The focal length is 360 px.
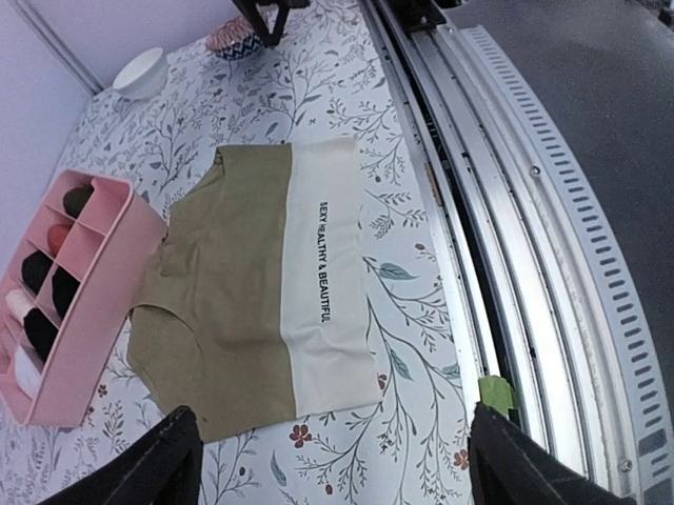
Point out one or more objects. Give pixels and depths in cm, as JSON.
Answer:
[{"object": "red-and-white ball", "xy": [234, 37], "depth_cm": 52.5}, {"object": "small white bowl", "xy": [137, 74], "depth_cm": 57.3}, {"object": "underwear", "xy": [242, 316], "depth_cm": 31.3}]

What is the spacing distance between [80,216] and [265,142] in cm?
25.7

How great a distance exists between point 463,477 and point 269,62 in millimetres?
595

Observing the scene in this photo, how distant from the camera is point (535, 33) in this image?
403mm

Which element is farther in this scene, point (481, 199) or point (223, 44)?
point (223, 44)

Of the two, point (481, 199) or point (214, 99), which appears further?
point (214, 99)

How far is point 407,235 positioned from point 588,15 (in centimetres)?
52.1

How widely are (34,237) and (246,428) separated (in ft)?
1.394

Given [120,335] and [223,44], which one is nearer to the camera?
[120,335]

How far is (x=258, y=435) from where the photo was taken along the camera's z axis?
0.272m

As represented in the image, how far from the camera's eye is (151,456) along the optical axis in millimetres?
65

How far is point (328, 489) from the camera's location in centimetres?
23.8

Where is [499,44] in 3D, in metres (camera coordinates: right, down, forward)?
(0.229, -0.281, 0.406)

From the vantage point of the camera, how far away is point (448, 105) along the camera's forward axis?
378mm

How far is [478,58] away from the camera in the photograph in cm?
40.1

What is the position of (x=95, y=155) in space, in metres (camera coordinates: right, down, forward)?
(-0.456, -0.177, 0.567)

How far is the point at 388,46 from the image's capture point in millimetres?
464

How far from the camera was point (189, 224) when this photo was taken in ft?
1.228
